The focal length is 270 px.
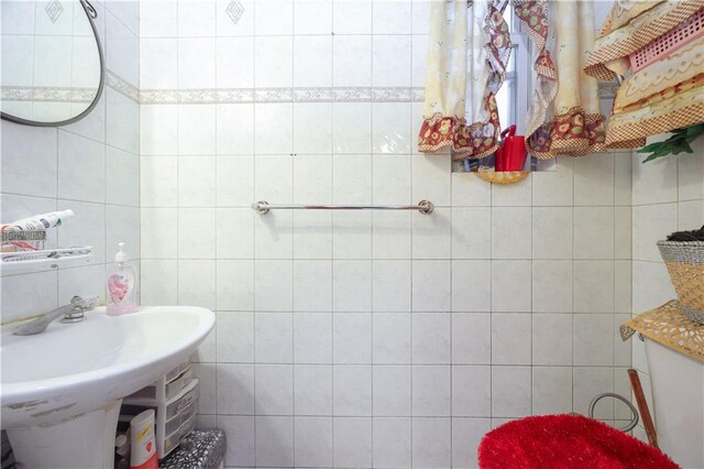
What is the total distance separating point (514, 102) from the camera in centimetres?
125

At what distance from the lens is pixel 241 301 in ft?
3.75

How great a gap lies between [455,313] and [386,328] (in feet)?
0.96

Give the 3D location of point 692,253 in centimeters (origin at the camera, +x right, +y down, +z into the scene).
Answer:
(86, 5, 69)

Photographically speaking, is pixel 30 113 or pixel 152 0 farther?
pixel 152 0

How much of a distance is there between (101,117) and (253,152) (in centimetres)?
53

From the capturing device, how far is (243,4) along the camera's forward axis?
3.70 feet

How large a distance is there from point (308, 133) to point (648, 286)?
1465 mm

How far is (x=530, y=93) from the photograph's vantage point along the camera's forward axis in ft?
3.99

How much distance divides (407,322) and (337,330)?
0.97ft

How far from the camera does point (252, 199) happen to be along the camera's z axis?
114cm

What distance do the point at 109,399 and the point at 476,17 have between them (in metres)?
1.63

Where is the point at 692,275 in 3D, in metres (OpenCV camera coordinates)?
(0.87, 0.11, 0.70)

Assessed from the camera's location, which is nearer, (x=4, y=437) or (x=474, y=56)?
(x=4, y=437)

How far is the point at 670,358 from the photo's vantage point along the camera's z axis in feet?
2.49

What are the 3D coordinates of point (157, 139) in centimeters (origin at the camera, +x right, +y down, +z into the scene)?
(-82, -40, 115)

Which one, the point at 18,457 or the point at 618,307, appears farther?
the point at 618,307

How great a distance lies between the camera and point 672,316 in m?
0.78

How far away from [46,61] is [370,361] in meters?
1.48

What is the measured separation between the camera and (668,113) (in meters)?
0.77

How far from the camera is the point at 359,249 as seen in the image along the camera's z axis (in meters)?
1.13
